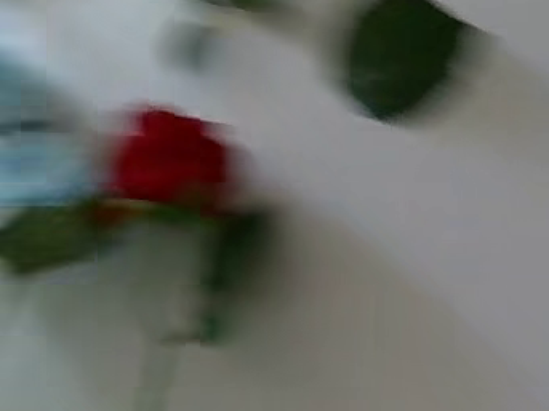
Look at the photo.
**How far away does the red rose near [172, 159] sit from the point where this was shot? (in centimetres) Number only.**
39.6

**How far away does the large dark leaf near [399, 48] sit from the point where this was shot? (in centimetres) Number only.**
41.7

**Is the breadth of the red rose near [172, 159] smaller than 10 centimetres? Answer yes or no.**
Yes

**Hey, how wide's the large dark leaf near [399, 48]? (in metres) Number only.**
0.067

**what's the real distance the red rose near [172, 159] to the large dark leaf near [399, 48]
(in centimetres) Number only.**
16.5

